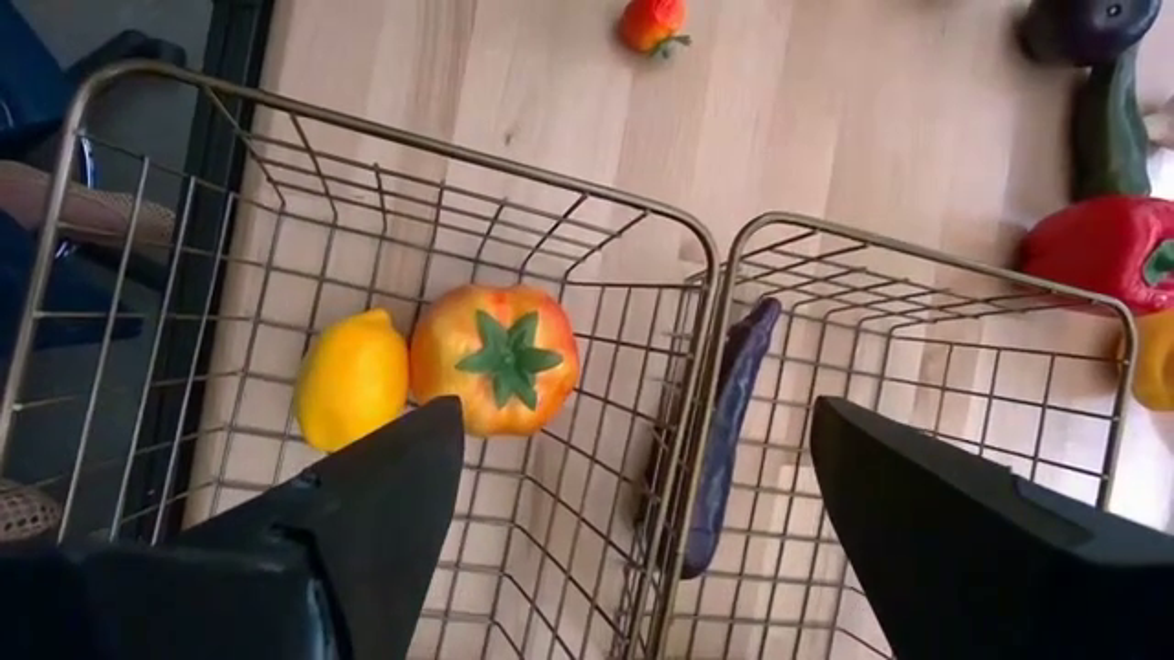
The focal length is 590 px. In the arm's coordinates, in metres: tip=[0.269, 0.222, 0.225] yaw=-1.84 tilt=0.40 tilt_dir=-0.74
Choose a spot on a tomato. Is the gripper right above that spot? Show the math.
Tomato: pixel (496, 351)
Where the gripper would land: (541, 366)
Gap right in the image ≈ -0.021 m
Gap up in the image ≈ 0.007 m
Image right, in the arm's axes = (cos(yaw), sin(yaw)) = (cos(-1.84), sin(-1.84)) = (-0.266, -0.964)
Image up, in the arm's axes = (-sin(yaw), cos(yaw)) = (0.964, -0.266)
Move = gap right × image right + gap up × image up = -0.021 × (-0.266, -0.964) + 0.007 × (0.964, -0.266) = (0.012, 0.018) m
Target = tip + move = (0.269, 0.222) + (0.012, 0.018) = (0.281, 0.240) m
Length of the move = √(0.012² + 0.018²) = 0.022 m
Lined up (within 0.02 m)? 0.022 ≥ 0.02, so no
